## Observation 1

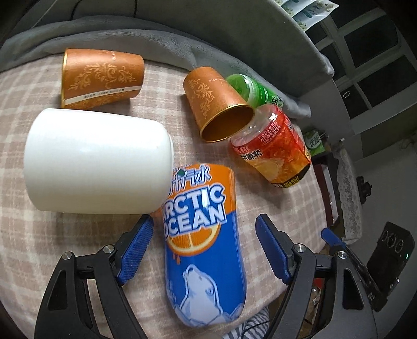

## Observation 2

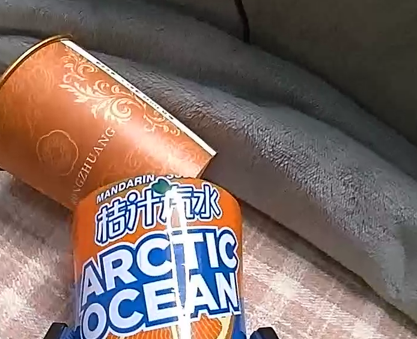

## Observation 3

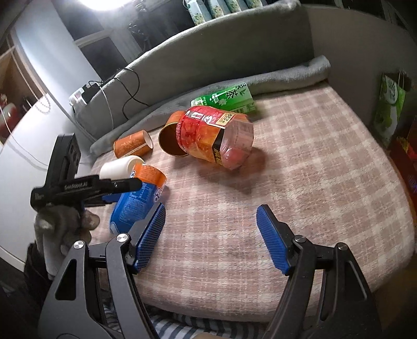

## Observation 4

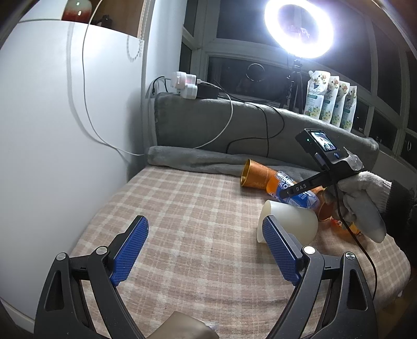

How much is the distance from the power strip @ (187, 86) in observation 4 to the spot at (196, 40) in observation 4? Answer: 832 millimeters
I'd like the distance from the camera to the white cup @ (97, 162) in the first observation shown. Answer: 68 millimeters
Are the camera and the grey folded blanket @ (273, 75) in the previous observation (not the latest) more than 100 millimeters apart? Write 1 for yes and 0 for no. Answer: 1
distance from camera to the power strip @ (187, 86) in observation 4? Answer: 375 millimeters
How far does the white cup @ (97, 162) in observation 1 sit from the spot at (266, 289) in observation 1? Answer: 249 millimeters
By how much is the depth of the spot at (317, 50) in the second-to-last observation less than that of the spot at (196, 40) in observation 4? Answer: 584 millimeters
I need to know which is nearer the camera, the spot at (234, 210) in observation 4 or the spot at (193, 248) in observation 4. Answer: The spot at (193, 248) in observation 4
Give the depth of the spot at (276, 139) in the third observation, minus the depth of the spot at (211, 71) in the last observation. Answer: -788 millimeters
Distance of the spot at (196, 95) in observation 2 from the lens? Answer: 168 millimeters
